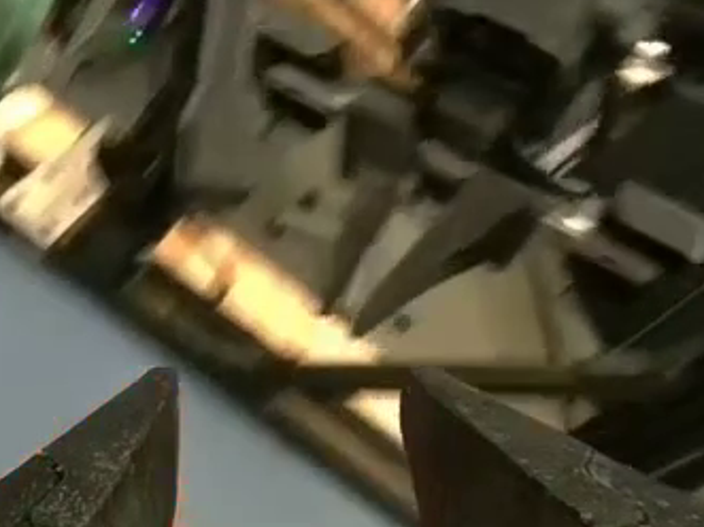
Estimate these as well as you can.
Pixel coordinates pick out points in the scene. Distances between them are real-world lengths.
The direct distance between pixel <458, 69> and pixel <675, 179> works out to 4009mm.
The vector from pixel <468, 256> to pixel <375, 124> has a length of 64mm.
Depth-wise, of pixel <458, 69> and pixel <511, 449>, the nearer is pixel <511, 449>.
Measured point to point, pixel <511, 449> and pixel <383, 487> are 522mm apart.
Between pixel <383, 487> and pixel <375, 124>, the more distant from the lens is pixel <383, 487>.
